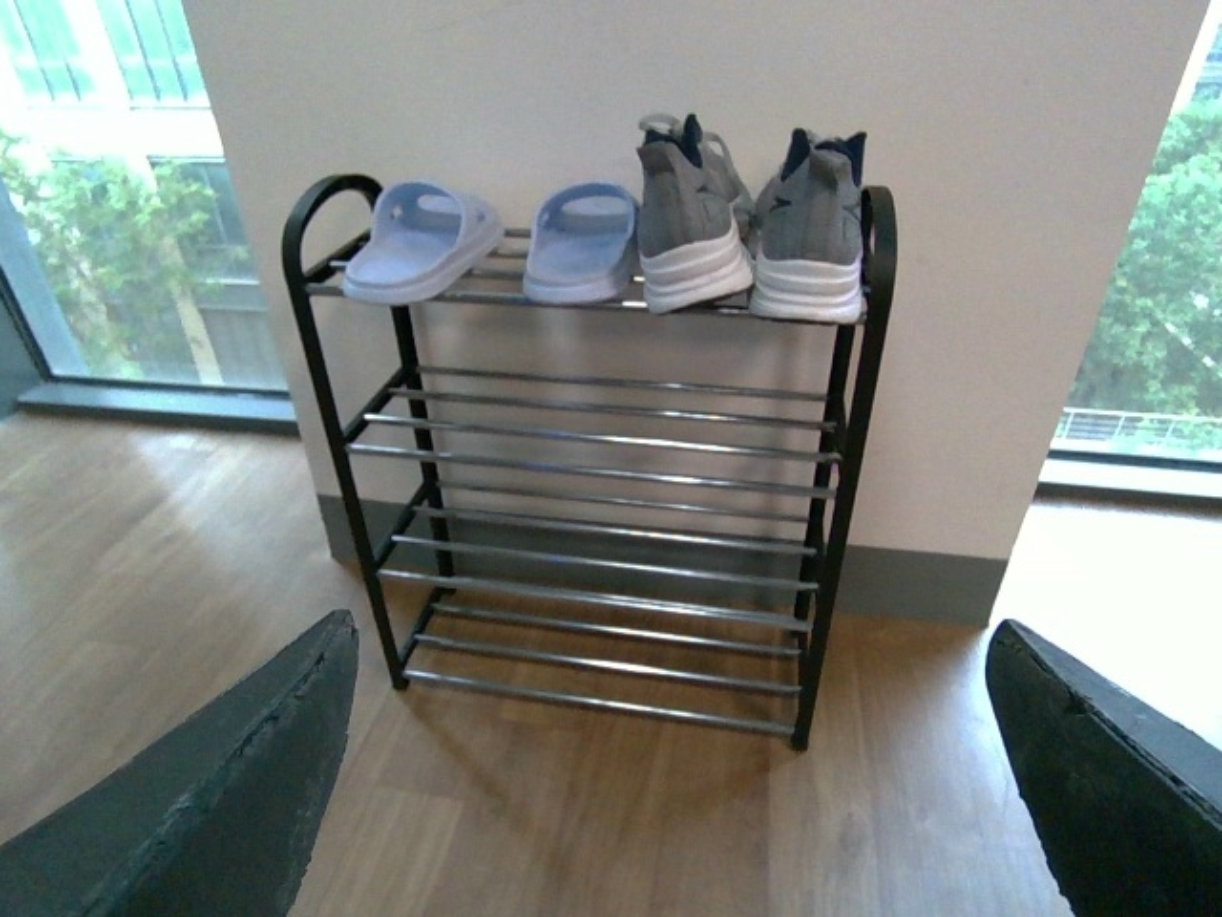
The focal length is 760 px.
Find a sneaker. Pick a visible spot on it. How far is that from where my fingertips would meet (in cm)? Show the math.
Where the fingertips would meet: at (671, 638), depth ≈ 10.0 cm
Sneaker: at (808, 211), depth ≈ 53.4 cm
Forward = object depth - fingertip depth = 53.4 - 10.0 = 43.4 cm
Right of the fingertips ≈ 13.1 cm
Down from the fingertips ≈ -20.3 cm
Total distance = √(forward² + right² + down²) = √(43.4² + 13.1² + (-20.3)²) = 49.7 cm
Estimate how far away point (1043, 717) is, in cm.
8.7
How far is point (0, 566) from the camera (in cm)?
120.8
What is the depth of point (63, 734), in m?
0.945
